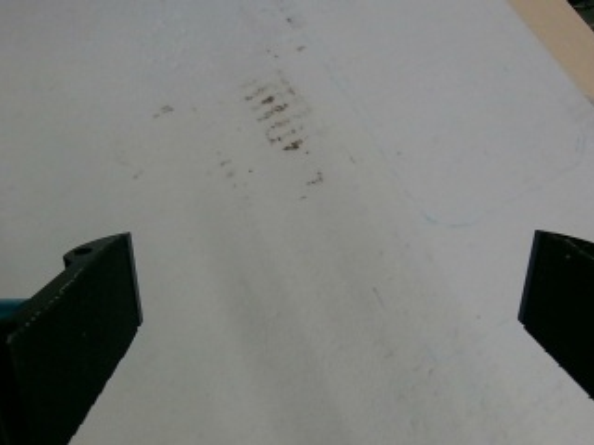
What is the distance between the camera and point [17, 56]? About 31 centimeters
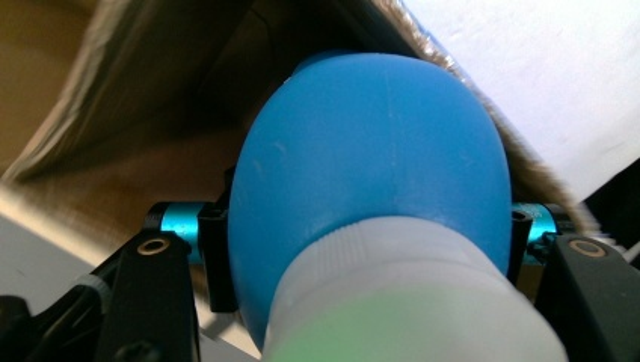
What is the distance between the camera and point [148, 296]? About 7 centimeters
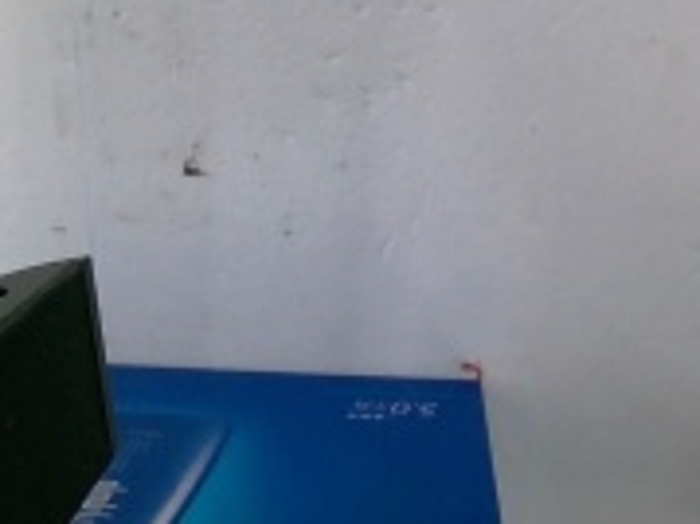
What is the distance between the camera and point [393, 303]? About 34 centimeters
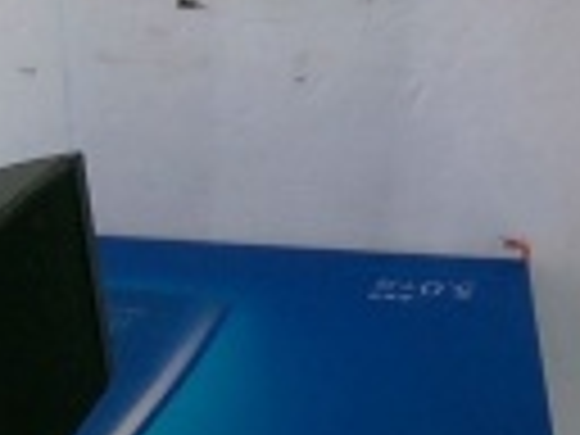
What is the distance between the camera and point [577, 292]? About 33 centimeters
